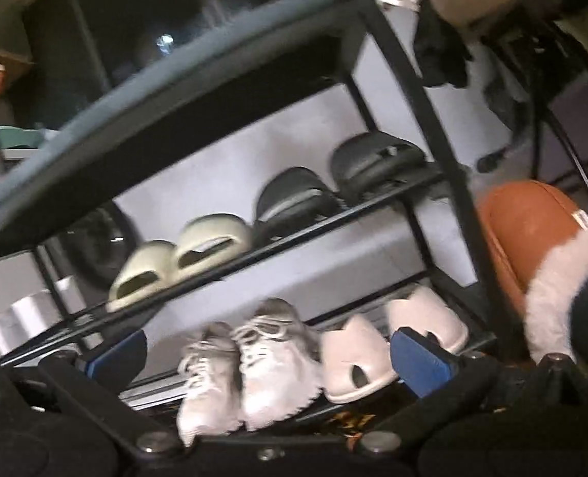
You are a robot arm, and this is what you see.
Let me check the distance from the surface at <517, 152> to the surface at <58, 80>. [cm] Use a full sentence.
The surface at <517, 152> and the surface at <58, 80> sit about 237.5 centimeters from each other.
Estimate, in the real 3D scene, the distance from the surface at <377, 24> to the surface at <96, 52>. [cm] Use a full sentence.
The estimated distance from the surface at <96, 52> to the surface at <377, 24> is 214.8 centimeters.
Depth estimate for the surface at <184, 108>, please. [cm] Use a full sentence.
The image puts the surface at <184, 108> at a depth of 38.8 centimeters.
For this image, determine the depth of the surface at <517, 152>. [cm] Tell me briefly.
The surface at <517, 152> sits 79.4 centimeters from the camera.
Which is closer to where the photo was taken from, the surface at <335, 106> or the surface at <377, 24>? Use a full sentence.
Of the surface at <335, 106> and the surface at <377, 24>, the shallower in depth is the surface at <377, 24>.
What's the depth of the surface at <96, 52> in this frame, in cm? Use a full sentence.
Seen from the camera, the surface at <96, 52> lies at a depth of 185.0 centimeters.
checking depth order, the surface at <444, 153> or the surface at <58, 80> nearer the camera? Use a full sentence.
Comparing the surface at <444, 153> and the surface at <58, 80>, the smaller distance from the camera belongs to the surface at <444, 153>.
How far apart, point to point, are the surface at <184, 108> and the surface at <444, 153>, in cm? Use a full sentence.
Between the surface at <184, 108> and the surface at <444, 153>, the distance is 27.5 centimeters.
